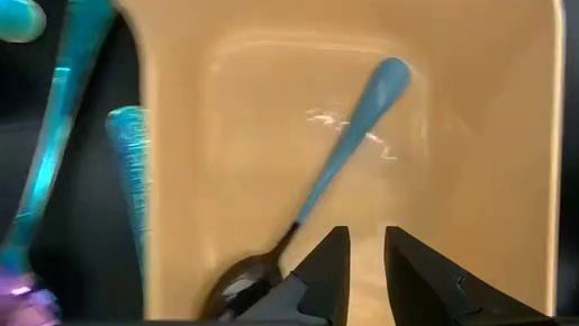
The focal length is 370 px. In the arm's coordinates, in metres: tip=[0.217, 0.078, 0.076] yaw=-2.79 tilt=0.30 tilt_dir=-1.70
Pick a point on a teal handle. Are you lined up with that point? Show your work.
Teal handle: at (332, 174)
Going straight down, the gripper lands at: (336, 201)
Offset right in the picture ≈ -0.002 m
Offset up in the picture ≈ 0.014 m
Picture right, in the arm's axes = (cos(yaw), sin(yaw)) = (cos(-2.79), sin(-2.79)) = (-0.939, -0.344)
Picture up, in the arm's axes = (-sin(yaw), cos(yaw)) = (0.344, -0.939)
Move = offset right * picture right + offset up * picture up = -0.002 * (-0.939, -0.344) + 0.014 * (0.344, -0.939) = (0.007, -0.012) m
Target = tip + move = (0.217, 0.078) + (0.007, -0.012) = (0.224, 0.066) m
Length of the move = sqrt(0.007^2 + (-0.012)^2) = 0.014 m
Lined up (within 0.02 m)? 0.014 < 0.02, so yes
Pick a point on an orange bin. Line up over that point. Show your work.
Orange bin: at (510, 152)
Going straight down, the gripper lands at: (336, 201)
Offset right in the picture ≈ 0.069 m
Offset up in the picture ≈ 0.027 m
Picture right, in the arm's axes = (cos(yaw), sin(yaw)) = (cos(-2.79), sin(-2.79)) = (-0.939, -0.344)
Picture up, in the arm's axes = (-sin(yaw), cos(yaw)) = (0.344, -0.939)
Move = offset right * picture right + offset up * picture up = 0.069 * (-0.939, -0.344) + 0.027 * (0.344, -0.939) = (-0.056, -0.049) m
Target = tip + move = (0.217, 0.078) + (-0.056, -0.049) = (0.161, 0.029) m
Length of the move = sqrt((-0.056)^2 + (-0.049)^2) = 0.074 m
Lined up before the move (within 0.02 m)? 0.074 >= 0.02, so no
